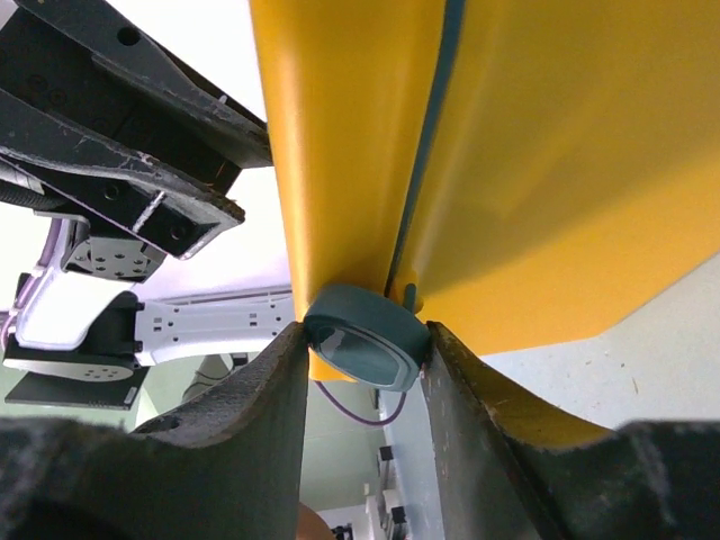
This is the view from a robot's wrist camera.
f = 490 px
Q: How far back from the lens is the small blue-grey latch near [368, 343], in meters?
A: 0.133 meters or so.
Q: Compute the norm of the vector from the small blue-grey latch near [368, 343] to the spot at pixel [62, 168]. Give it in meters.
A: The distance is about 0.125 meters.
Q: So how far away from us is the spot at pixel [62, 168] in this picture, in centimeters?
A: I'd say 16.9 centimeters.
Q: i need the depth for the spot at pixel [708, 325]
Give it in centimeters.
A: Somewhere near 18.0 centimeters.
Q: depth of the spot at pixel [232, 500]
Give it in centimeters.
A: Around 6.2 centimeters.
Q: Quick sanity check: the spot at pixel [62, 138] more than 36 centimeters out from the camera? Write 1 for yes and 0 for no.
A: 0
